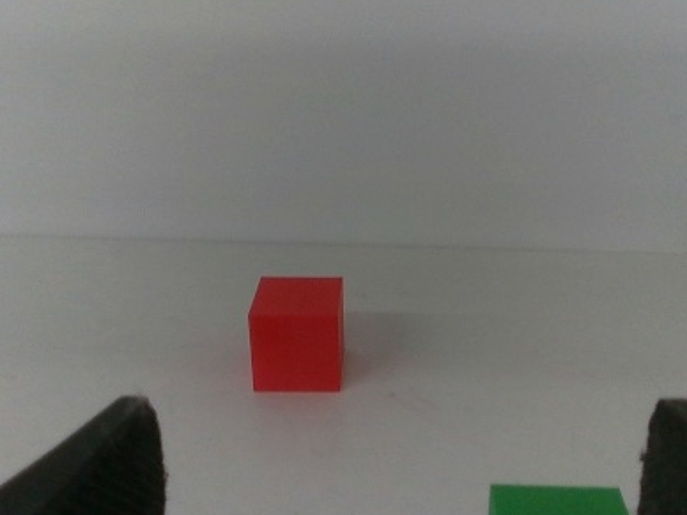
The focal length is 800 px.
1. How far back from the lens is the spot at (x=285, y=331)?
43.8 centimetres.
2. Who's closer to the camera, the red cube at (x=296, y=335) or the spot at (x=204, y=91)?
The red cube at (x=296, y=335).
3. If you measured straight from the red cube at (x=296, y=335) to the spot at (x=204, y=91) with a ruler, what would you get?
25.6 centimetres.
